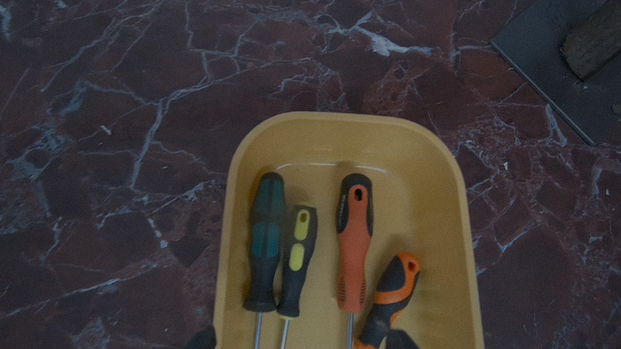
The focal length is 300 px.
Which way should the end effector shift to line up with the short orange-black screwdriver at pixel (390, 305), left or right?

right

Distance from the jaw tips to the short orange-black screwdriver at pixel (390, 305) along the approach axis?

9.7 cm

